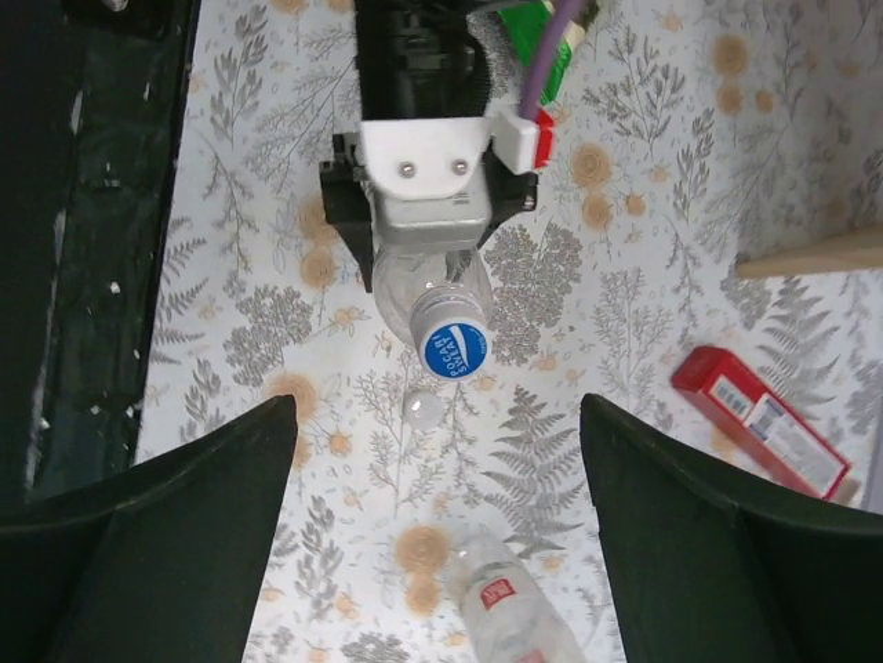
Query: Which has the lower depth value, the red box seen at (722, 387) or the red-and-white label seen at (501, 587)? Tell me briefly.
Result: Closer: the red-and-white label
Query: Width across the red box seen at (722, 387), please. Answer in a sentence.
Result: It measures about 56 mm.
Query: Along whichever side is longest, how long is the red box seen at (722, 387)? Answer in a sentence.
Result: I'd say 192 mm.
